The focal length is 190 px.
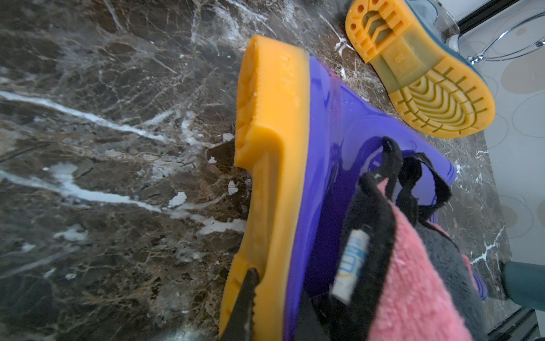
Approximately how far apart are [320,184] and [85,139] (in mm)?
137

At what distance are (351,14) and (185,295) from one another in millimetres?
328

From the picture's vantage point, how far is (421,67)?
0.246m

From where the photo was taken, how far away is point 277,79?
0.297ft

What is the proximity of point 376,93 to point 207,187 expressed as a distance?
270 millimetres

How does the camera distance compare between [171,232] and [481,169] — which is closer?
[171,232]

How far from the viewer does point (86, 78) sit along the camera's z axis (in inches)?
4.66

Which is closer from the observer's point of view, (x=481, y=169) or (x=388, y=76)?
(x=388, y=76)

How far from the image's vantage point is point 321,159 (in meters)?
0.085

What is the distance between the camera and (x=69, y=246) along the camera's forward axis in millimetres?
103

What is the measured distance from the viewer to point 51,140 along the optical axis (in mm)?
106

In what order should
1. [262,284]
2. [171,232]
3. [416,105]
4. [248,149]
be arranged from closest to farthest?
[262,284] → [248,149] → [171,232] → [416,105]

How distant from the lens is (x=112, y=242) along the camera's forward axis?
0.111m

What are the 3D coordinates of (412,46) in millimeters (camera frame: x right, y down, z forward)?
(180, -147, 241)

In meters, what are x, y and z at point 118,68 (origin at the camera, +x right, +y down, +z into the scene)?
(-0.102, -0.064, 0.128)

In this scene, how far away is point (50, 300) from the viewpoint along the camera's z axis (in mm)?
96

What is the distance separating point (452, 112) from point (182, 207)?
0.348 m
